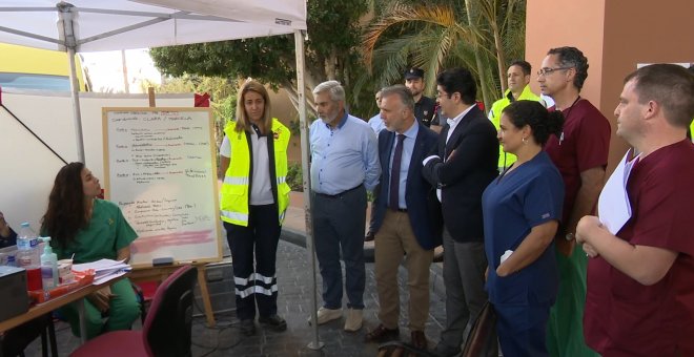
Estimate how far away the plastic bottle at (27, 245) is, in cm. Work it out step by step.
Edge pixels: (28, 222), (30, 267)
True size ≈ 23.1 cm
Size in the image = √((30 − 28)² + (267 − 222)²) = 45 px
Focal length ≈ 490 px
Distance from the camera = focal length × true size / size in the image = 490 × 23.1 / 45 = 251.5 cm
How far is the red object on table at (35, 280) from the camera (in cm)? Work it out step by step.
Edge pixels: (34, 268), (34, 290)
True size ≈ 11.5 cm
Size in the image = 290 − 268 = 22 px
Distance from the camera = focal length × true size / size in the image = 490 × 11.5 / 22 = 256.1 cm
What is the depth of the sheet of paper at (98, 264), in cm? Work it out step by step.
Edge pixels: (72, 265), (129, 265)
True size ≈ 34.8 cm
Size in the image = 129 − 72 = 57 px
Distance from the camera = focal length × true size / size in the image = 490 × 34.8 / 57 = 299.2 cm
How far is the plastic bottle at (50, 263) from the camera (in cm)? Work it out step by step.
Edge pixels: (46, 236), (51, 289)
True size ≈ 27.5 cm
Size in the image = √((51 − 46)² + (289 − 236)²) = 53 px
Distance from the camera = focal length × true size / size in the image = 490 × 27.5 / 53 = 254.2 cm
